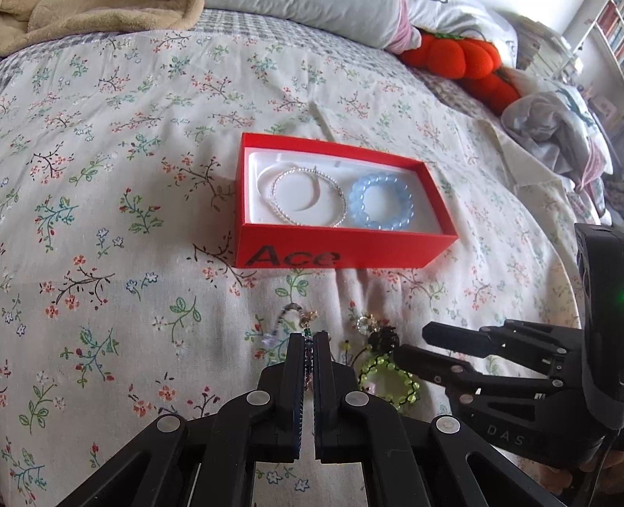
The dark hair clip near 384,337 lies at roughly 213mm from the camera.
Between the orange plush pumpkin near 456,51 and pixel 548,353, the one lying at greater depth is the orange plush pumpkin near 456,51.
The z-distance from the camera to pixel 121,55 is 275mm.
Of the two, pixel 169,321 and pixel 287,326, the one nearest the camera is pixel 169,321.
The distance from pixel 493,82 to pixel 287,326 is 953mm.
